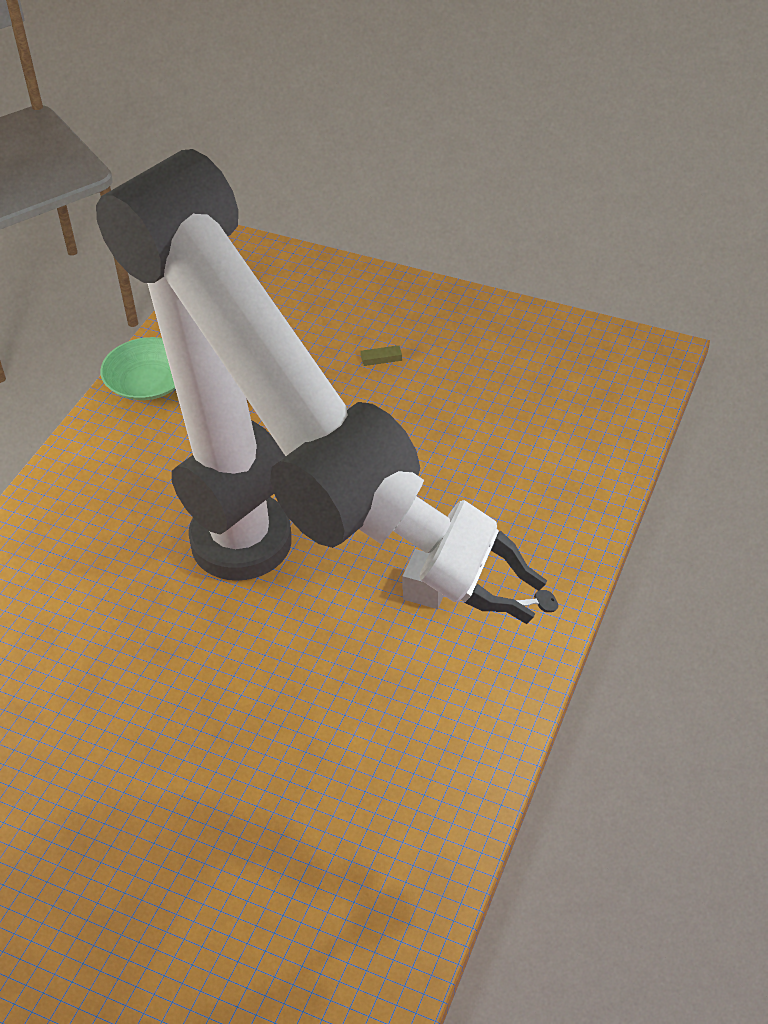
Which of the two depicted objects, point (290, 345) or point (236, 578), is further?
point (236, 578)

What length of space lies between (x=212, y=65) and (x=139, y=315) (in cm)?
129.3

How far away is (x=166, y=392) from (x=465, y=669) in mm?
649

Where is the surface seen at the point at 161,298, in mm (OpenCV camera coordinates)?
(-249, -239, 1487)

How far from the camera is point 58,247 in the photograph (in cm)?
377.9

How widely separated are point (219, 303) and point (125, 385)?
69.1cm

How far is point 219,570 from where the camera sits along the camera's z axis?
176.3 cm

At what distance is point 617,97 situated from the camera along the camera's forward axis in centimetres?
424.2

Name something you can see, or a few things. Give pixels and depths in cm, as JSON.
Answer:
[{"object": "key", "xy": [542, 601], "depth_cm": 138.7}, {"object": "block", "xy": [381, 355], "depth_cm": 205.5}]

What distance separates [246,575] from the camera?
1.766 metres

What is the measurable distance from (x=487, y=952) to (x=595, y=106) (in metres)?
2.814

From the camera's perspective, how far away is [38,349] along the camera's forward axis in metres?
3.486

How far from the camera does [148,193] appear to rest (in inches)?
54.95

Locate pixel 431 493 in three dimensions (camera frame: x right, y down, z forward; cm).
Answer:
(6.7, -2.6, 187.5)

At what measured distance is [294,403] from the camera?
1347 millimetres

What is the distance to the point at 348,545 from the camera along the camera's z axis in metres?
1.814

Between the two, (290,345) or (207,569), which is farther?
(207,569)

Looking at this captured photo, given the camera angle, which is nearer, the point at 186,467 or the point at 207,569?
the point at 186,467
